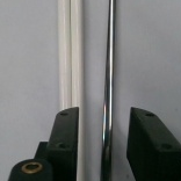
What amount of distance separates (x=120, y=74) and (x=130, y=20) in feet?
0.104

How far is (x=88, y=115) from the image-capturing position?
0.127m

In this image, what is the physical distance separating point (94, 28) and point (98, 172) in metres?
0.079

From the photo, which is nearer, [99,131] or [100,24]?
[99,131]

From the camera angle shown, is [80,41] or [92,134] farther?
[80,41]

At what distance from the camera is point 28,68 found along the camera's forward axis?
0.450 feet

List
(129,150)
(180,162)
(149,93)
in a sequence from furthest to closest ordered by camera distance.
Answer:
(149,93) → (129,150) → (180,162)

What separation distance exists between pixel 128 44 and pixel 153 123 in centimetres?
6.2

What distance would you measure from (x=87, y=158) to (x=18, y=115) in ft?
0.159

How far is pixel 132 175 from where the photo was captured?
0.095 m

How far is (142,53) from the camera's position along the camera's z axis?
134 mm

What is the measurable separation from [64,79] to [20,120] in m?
0.031

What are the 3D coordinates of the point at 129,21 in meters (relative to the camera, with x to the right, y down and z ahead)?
(0.021, -0.037, 0.141)

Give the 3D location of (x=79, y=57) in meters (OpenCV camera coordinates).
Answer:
(-0.006, -0.017, 0.136)

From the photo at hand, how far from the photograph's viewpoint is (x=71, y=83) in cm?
13.3

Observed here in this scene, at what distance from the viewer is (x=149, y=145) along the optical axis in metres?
0.077

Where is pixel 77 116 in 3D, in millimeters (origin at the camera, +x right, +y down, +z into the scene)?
(-5, 10, 93)

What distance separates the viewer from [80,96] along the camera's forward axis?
0.130 meters

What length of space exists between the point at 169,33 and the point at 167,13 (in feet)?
0.038

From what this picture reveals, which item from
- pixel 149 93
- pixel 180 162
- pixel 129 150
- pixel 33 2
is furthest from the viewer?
pixel 33 2

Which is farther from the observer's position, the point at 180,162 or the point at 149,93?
the point at 149,93

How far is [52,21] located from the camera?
0.145 metres

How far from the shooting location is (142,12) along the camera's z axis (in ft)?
0.465
